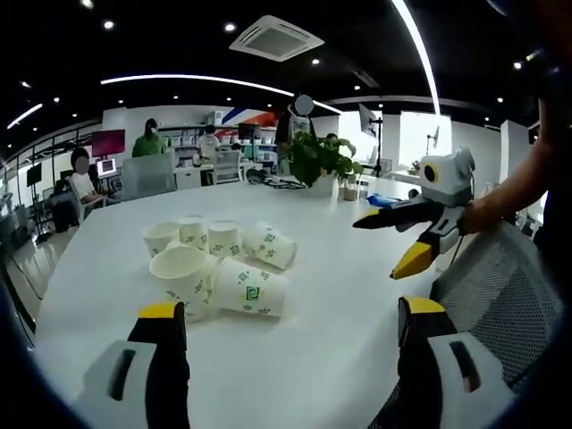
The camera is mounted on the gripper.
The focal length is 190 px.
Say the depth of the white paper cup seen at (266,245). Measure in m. 0.317 meters.
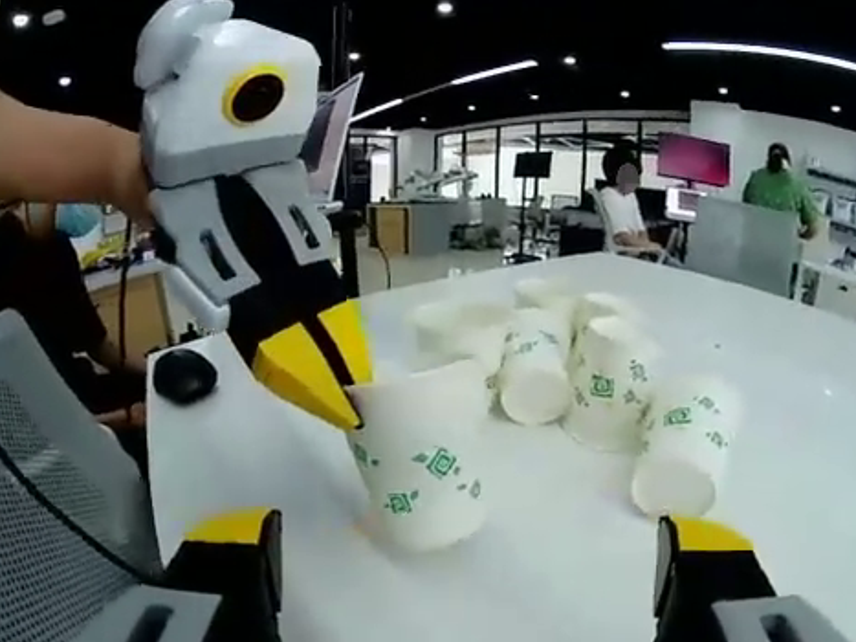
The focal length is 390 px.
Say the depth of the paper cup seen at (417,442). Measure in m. 0.147 meters.
